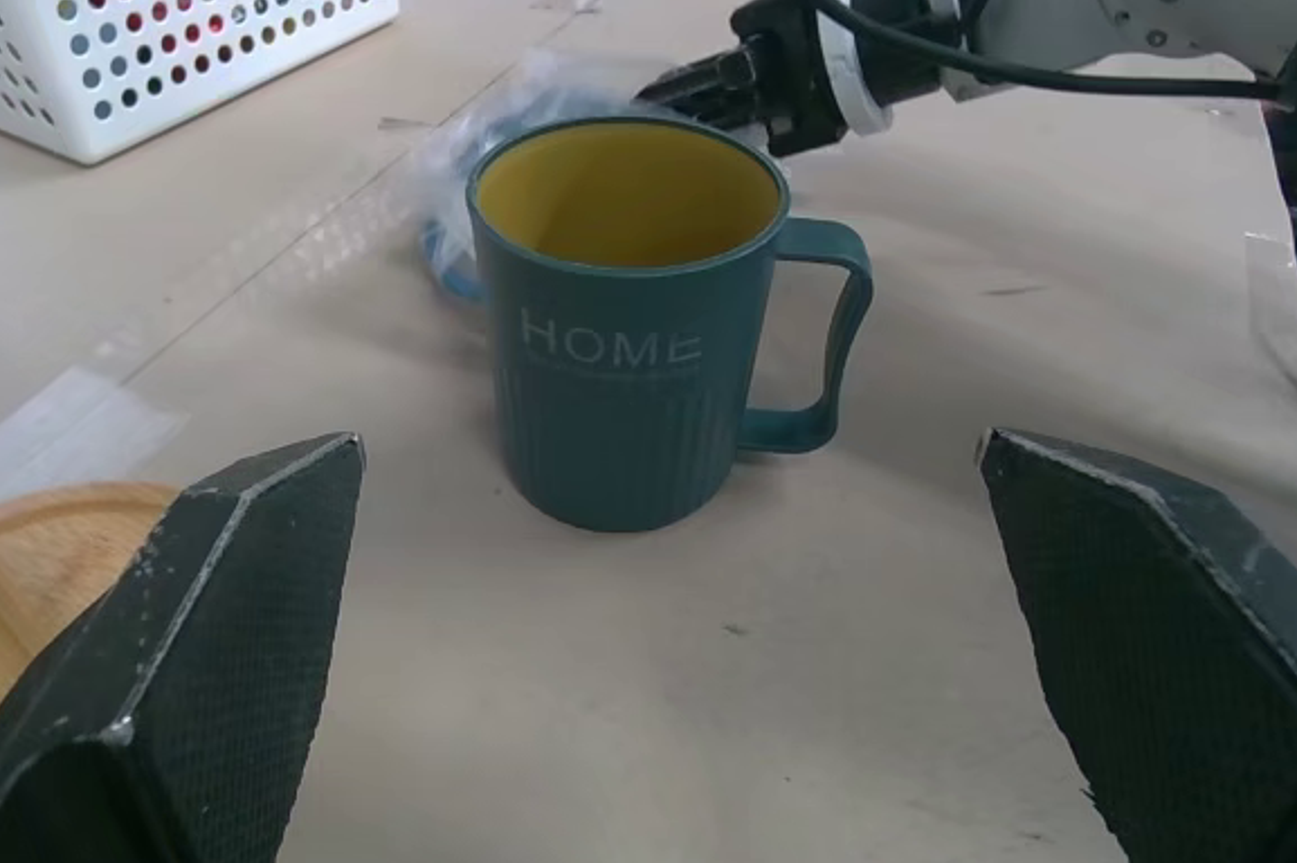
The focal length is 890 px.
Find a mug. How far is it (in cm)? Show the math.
Position in the image: (630, 234)
Endpoints: (653, 119), (704, 502)
Span in pixels = sqrt((704 - 653)^2 + (502 - 119)^2) = 386 px
Actual span ≈ 11.1 cm
Depth = focal length * actual span / span in pixels = 890 * 11.1 / 386 = 25.6 cm
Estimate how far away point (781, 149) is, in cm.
34.6
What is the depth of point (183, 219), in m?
0.39
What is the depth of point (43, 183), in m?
0.42
